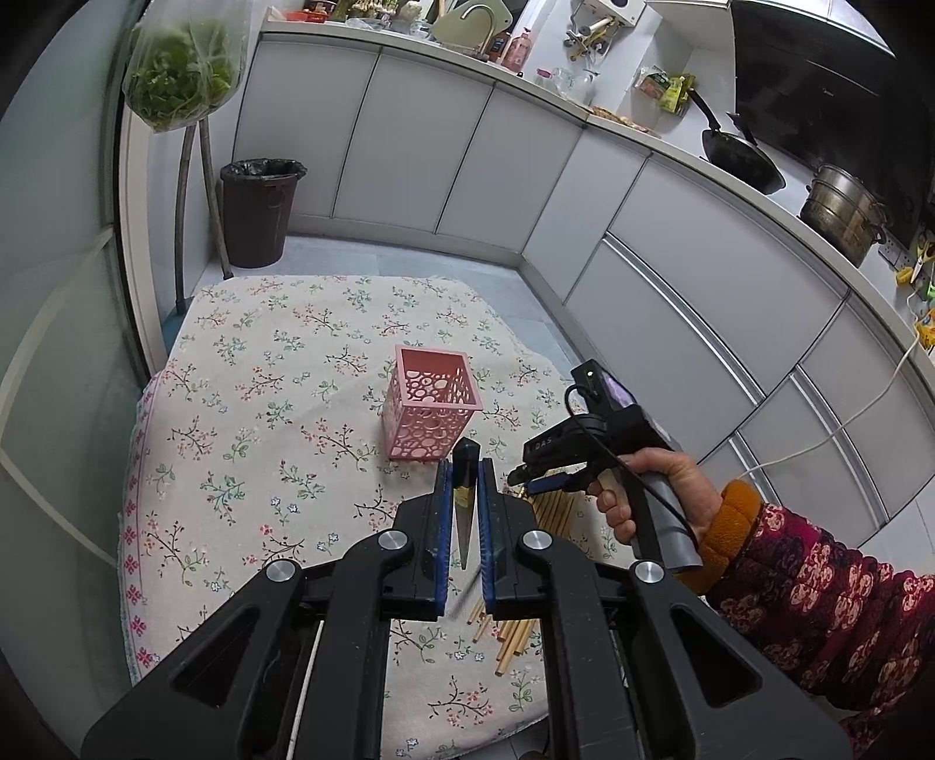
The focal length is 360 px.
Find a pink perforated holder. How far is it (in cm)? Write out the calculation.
Pixel: (430, 373)
Opposite edges: (426, 460), (439, 349)
Size in the image = sqrt((439 - 426)**2 + (460 - 349)**2) = 112 px
True size ~ 12.1 cm
Depth = focal length * true size / size in the image = 360 * 12.1 / 112 = 38.9 cm
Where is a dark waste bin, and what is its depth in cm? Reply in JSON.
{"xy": [258, 186], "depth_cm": 75.0}
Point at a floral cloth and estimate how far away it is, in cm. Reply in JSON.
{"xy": [258, 460], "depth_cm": 31.1}
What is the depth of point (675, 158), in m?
0.757
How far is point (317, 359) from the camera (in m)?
0.428
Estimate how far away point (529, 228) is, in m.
1.422
